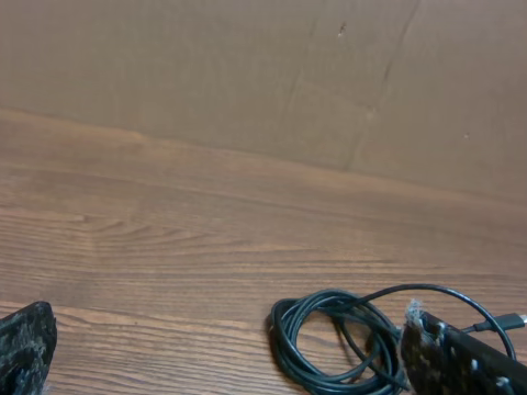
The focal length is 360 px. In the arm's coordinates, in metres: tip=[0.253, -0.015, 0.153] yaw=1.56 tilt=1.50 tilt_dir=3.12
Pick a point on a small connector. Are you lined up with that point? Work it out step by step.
Small connector: pixel (512, 322)
Going straight down, the gripper lands: below the image
Error right in the image ~ 0.254 m
Error up in the image ~ 0.132 m
Image right, in the arm's axes = (cos(yaw), sin(yaw)) = (cos(1.56), sin(1.56)) = (0.011, 1.000)
Image up, in the arm's axes = (-sin(yaw), cos(yaw)) = (-1.000, 0.011)
Move = error right * image right + error up * image up = 0.254 * (0.011, 1.000) + 0.132 * (-1.000, 0.011) = (-0.129, 0.255) m
New position = tip + move = (0.253, -0.015) + (-0.129, 0.255) = (0.124, 0.240) m
Distance to move = sqrt((-0.129)**2 + 0.255**2) = 0.286 m
Lined up (within 0.02 m)? 0.286 >= 0.02, so no
